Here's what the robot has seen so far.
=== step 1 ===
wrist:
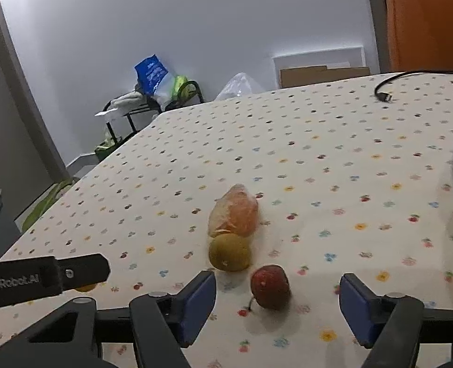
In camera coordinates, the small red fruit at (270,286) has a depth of 17.7 centimetres.
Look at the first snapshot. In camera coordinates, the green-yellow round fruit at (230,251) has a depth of 21.2 centimetres.
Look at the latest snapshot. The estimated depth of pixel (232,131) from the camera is 42.9 centimetres.
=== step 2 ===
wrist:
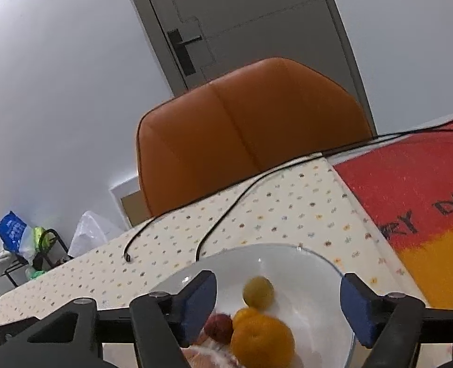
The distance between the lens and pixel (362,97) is 161.3 centimetres.
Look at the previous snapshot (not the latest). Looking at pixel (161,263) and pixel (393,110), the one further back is pixel (393,110).
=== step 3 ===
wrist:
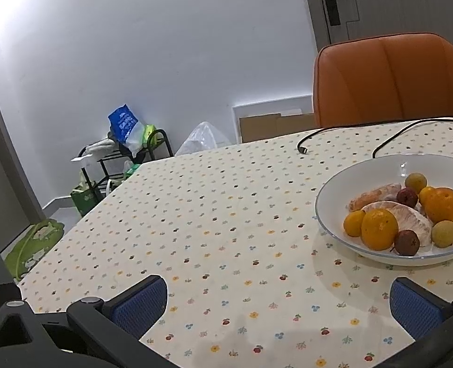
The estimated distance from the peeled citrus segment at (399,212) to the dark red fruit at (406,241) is 4.8 centimetres.
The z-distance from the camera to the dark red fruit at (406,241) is 28.2 centimetres.
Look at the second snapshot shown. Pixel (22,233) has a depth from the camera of 174.1 centimetres.
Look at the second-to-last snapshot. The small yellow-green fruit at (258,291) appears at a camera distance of 26.6 centimetres.
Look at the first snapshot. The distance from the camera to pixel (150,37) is 187.0 centimetres.
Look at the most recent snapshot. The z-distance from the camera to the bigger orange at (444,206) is 29.4 centimetres.
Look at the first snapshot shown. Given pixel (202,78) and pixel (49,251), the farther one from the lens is pixel (202,78).
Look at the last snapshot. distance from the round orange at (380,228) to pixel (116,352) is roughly 28.6 centimetres
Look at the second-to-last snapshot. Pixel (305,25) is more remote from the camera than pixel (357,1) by 27.8 centimetres.
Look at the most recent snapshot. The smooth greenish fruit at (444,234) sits 27.5 centimetres from the camera.
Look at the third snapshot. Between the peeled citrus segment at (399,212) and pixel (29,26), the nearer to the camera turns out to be the peeled citrus segment at (399,212).
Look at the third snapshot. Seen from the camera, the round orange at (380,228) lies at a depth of 29.9 centimetres.
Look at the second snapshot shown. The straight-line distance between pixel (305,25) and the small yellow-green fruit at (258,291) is 152.6 centimetres.
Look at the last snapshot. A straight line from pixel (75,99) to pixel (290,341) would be 238.2 centimetres long.
